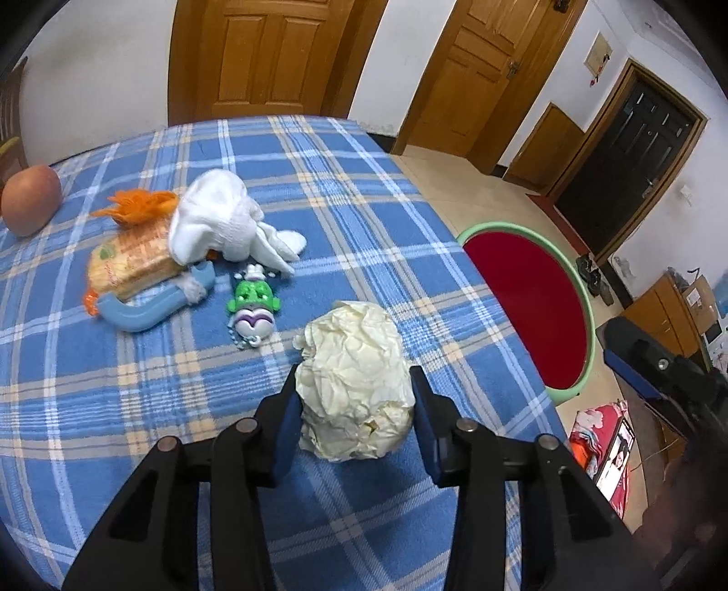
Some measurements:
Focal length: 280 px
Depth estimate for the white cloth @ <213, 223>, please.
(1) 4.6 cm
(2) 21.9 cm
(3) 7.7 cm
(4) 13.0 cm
4
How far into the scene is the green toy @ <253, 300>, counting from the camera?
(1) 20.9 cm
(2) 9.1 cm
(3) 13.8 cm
3
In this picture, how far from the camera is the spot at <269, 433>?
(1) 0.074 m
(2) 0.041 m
1
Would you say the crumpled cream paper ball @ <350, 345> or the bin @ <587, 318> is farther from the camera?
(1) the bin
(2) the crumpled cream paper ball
1
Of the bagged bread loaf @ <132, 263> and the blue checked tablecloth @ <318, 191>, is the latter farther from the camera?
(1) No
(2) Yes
2
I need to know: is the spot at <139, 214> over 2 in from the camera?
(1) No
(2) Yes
2
